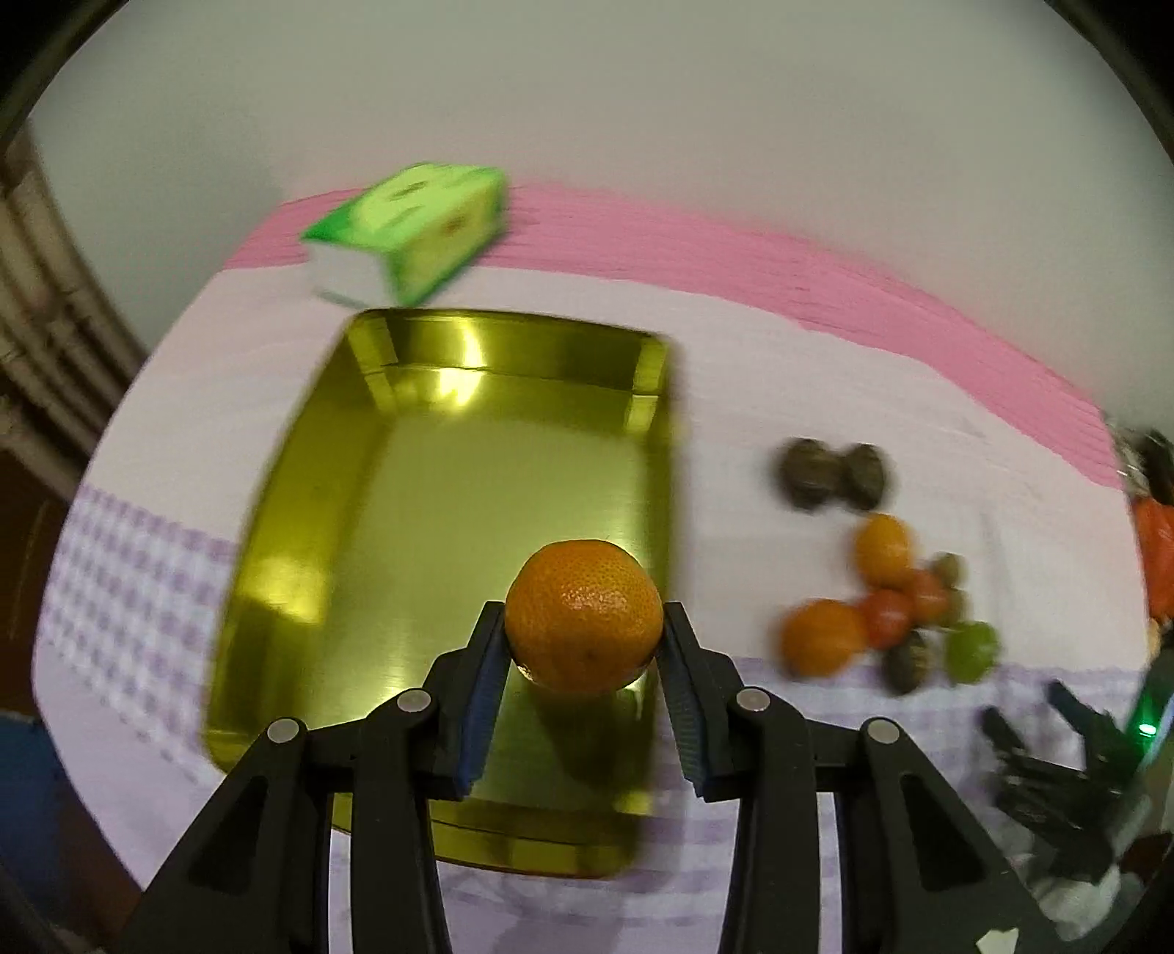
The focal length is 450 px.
**Scanned at equal distance, which of the green tissue pack or the orange mandarin located at (585,613) would fill more pixels of a time-of-flight sensor's image?**
The green tissue pack

**Zoomed in at the bottom of this image and scrolling up, which of the green tissue pack or the orange mandarin located at (585,613) comes into view first?**
The orange mandarin

**Which would a lidar pulse from the camera bounce back from later: the green tissue pack or the orange mandarin located at (585,613)?**
The green tissue pack

**If told to leave out the narrower object, which of the green tissue pack or the orange mandarin located at (585,613) would you keep?**
The green tissue pack

